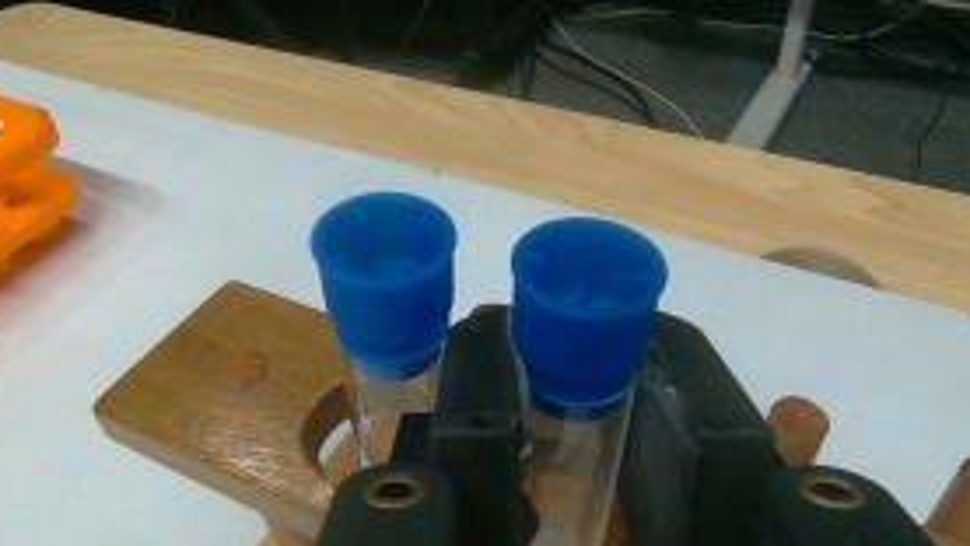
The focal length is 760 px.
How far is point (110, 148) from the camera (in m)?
0.344
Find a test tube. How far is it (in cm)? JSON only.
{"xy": [590, 264], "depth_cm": 7.0}
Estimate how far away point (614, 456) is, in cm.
7.9
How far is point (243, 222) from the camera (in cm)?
29.9
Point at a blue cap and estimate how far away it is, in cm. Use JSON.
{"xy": [383, 243], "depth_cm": 7.6}
